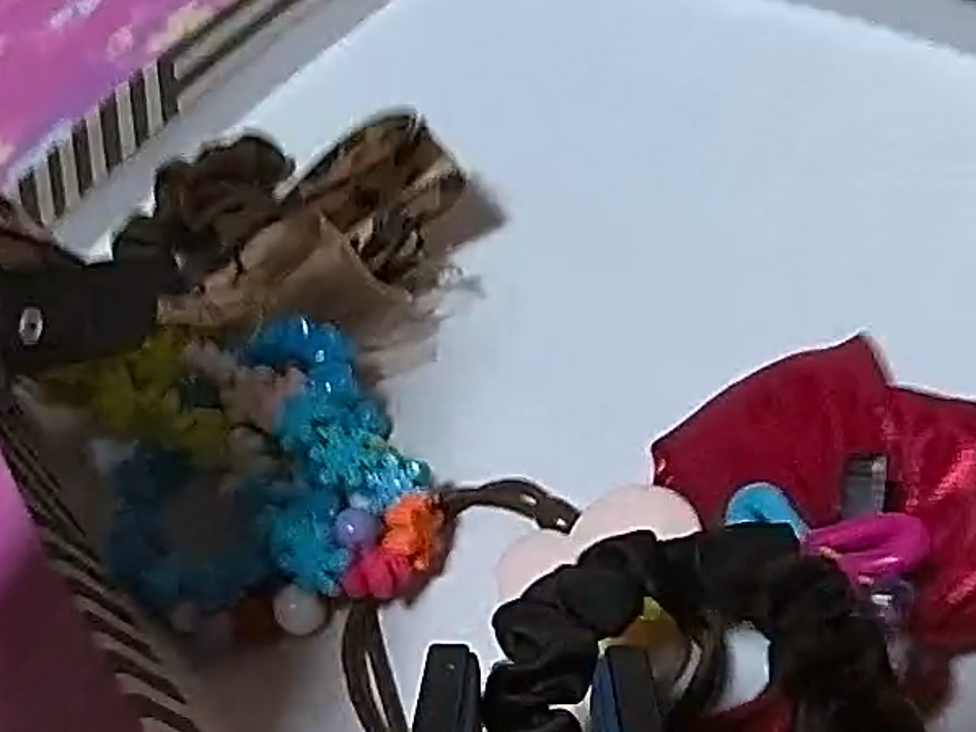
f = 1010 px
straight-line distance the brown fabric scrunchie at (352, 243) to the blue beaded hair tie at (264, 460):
5.1 cm
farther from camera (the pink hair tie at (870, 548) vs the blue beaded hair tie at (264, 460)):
the blue beaded hair tie
